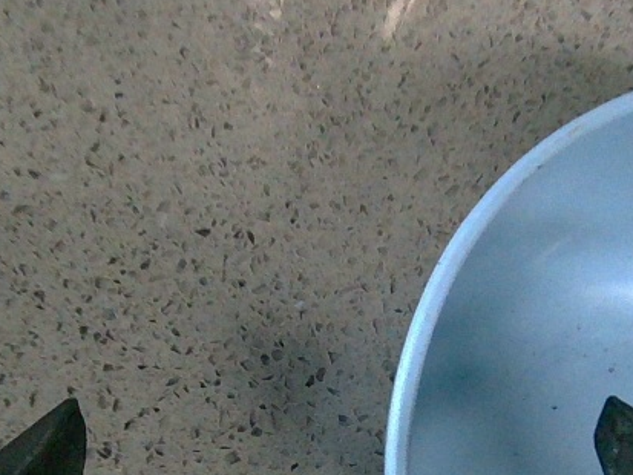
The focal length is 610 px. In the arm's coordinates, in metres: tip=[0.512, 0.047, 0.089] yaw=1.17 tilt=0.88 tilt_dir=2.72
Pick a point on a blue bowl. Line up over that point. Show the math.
Blue bowl: at (606, 273)
Going straight down, the gripper lands at: (306, 446)
Offset right in the image ≈ 0.071 m
Offset up in the image ≈ 0.041 m
Image right, in the arm's axes = (cos(yaw), sin(yaw)) = (cos(1.17), sin(1.17)) = (0.390, 0.921)
Image up, in the arm's axes = (-sin(yaw), cos(yaw)) = (-0.921, 0.390)
Move = offset right × image right + offset up × image up = 0.071 × (0.390, 0.921) + 0.041 × (-0.921, 0.390) = (-0.010, 0.081) m
Goal = tip + move = (0.512, 0.047) + (-0.010, 0.081) = (0.502, 0.128) m
Length of the move = √((-0.010)² + 0.081²) = 0.082 m
Lined up already (within 0.02 m)? 0.082 ≥ 0.02, so no
